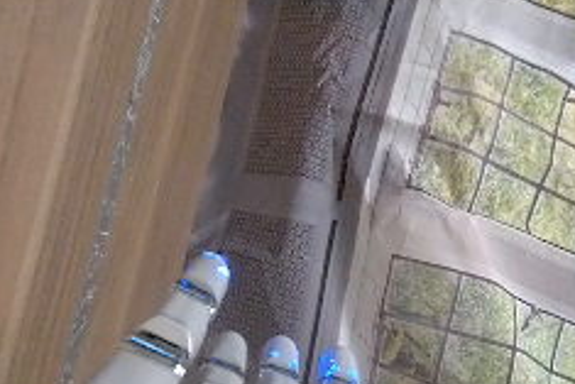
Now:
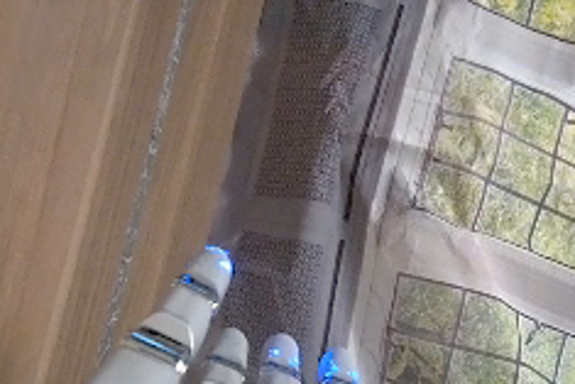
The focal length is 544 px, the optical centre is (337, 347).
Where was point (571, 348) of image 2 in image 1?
[568, 334]
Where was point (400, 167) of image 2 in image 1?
[395, 145]
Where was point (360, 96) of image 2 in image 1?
[355, 70]
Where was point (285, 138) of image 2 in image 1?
[276, 113]
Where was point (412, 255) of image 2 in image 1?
[407, 236]
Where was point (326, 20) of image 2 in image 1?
out of view
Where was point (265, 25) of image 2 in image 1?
out of view
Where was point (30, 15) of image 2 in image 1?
out of view
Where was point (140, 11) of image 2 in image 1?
out of view
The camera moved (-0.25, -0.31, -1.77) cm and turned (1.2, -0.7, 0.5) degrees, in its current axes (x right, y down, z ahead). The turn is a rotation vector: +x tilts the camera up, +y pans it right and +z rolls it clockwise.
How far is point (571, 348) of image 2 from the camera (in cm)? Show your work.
Match in image 1: (568, 334)
Lens distortion: small
Corrected for the turn = (568, 334) rotated by (-1.2, 0.7, -0.5) degrees = (576, 343)
Shift in x = 576 − 571 = 5 px, too small to triangulate
Estimated depth ≈ 59.7 cm
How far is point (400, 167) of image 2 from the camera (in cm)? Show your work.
Match in image 1: (395, 145)
Lens distortion: small, but non-square pixels can throw off triangulation
Estimated depth ≈ 56.8 cm
